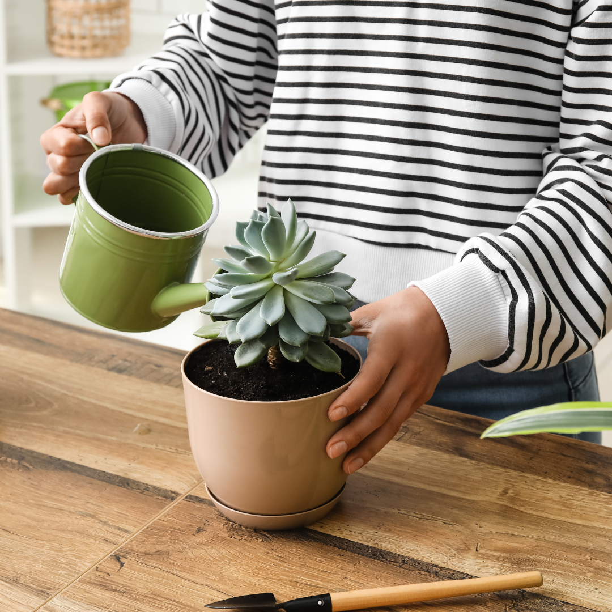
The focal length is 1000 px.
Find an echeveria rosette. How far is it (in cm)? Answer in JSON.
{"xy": [279, 293], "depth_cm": 71.0}
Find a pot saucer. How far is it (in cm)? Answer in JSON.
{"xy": [275, 518], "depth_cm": 76.5}
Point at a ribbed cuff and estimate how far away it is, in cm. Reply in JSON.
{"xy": [469, 311], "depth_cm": 83.2}
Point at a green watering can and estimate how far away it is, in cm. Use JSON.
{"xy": [136, 237], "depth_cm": 78.0}
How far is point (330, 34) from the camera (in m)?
1.061
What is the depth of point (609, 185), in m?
0.906
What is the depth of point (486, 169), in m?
1.020
